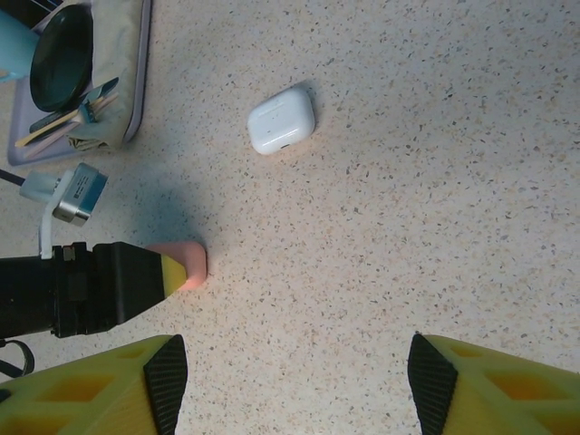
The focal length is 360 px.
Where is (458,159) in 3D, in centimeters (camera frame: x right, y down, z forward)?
(11.2, -4.1, 23.7)

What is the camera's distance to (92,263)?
258mm

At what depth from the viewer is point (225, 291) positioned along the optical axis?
1.055 feet

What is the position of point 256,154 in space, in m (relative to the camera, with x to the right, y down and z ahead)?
(-0.031, -0.060, 0.322)

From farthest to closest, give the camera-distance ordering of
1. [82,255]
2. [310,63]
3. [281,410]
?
[310,63] → [281,410] → [82,255]

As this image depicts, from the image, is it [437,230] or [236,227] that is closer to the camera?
[437,230]

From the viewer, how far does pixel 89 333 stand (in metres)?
0.24

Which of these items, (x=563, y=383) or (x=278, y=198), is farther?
(x=278, y=198)

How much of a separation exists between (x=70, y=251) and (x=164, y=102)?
0.21 metres

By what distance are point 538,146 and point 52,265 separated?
1.070ft

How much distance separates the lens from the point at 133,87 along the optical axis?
398mm

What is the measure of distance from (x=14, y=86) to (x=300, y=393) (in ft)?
2.21

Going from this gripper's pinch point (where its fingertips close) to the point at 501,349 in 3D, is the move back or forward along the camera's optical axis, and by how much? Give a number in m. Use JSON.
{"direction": "forward", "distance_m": 0.120}

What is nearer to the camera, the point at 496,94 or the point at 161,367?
the point at 161,367

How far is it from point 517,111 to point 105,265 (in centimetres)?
30.1

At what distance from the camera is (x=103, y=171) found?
437 millimetres

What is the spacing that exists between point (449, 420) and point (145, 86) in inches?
17.57

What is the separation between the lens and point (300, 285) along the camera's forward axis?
0.28m

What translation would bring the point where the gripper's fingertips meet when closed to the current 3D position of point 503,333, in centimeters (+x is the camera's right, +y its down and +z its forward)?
(12.7, 3.4, 12.0)

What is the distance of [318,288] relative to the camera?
27.7 cm

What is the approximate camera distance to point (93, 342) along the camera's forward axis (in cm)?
40.8

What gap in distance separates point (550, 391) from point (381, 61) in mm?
261

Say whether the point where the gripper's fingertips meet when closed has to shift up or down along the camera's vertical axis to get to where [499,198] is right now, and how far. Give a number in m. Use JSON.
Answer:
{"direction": "up", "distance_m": 0.049}

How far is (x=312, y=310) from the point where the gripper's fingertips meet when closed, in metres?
0.19

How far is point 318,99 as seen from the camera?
0.974 ft

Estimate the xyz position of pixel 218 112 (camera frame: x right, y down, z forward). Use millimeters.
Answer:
(-72, -108, 352)

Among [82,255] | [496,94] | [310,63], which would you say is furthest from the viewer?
[310,63]
